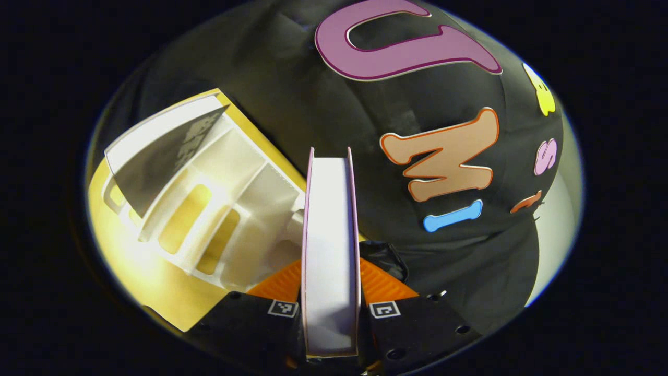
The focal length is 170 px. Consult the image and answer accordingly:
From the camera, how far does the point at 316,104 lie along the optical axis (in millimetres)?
317

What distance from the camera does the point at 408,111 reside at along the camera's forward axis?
27.9 centimetres

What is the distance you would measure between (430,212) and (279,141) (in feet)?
1.975

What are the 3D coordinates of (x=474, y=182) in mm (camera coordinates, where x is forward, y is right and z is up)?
(386, 441, 28)

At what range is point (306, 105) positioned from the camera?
1.066ft

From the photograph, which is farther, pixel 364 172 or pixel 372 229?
pixel 372 229

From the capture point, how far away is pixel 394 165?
1.335 ft

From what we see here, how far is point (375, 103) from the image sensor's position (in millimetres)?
284

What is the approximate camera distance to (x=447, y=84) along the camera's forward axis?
0.203 metres

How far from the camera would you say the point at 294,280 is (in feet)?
0.311

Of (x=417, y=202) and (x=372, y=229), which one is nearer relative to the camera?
(x=417, y=202)

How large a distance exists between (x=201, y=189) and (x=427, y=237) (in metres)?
0.955

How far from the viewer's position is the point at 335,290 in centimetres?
8.5

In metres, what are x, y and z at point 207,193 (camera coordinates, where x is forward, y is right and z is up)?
(0.290, -0.275, -0.008)

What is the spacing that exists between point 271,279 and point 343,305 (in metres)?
0.053

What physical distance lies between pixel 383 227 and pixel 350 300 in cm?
66.7

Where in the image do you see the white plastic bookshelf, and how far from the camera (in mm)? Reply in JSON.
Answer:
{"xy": [209, 209], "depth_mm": 285}

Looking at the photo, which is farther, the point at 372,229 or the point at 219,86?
the point at 372,229
